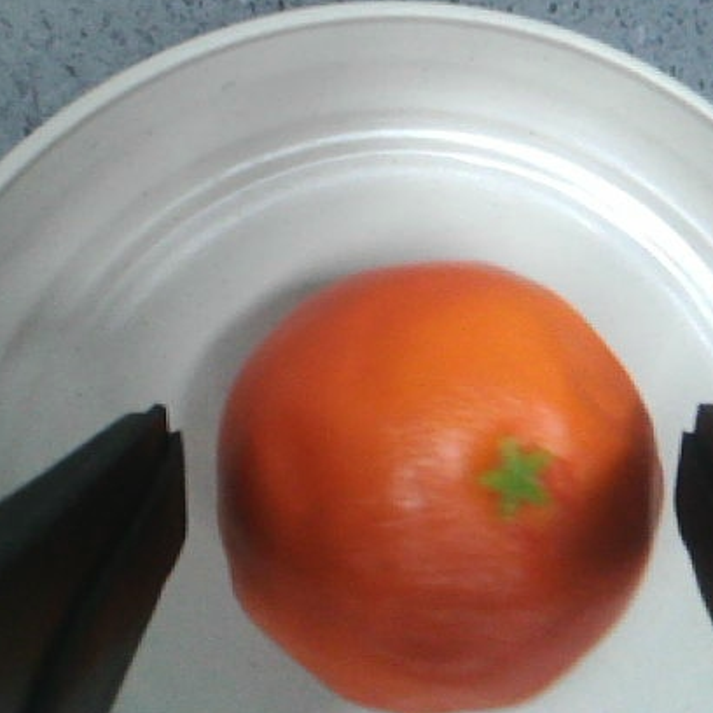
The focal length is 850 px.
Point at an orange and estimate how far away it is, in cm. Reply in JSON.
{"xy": [436, 484], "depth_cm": 11.1}
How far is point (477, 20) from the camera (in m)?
0.168
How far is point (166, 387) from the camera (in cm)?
16.3
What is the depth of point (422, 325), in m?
0.120
